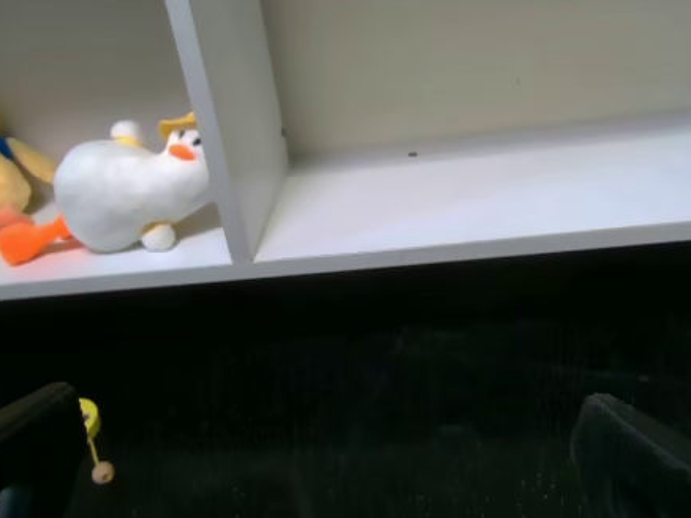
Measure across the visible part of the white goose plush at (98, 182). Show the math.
Real size ≈ 7.5 cm
Endpoints: (94, 141), (107, 252)
Size in pixels = √((107 − 94)² + (252 − 141)²) = 112 px
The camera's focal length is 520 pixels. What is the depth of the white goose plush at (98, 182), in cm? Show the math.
Depth = focal length × real size ÷ size in pixels = 520 × 7.5 ÷ 112 = 34.8 cm
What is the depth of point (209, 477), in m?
0.293
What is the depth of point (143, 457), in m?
0.313
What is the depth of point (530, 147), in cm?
41.5
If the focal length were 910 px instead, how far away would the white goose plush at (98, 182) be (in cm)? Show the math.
Depth = focal length × real size ÷ size in pixels = 910 × 7.5 ÷ 112 = 60.9 cm
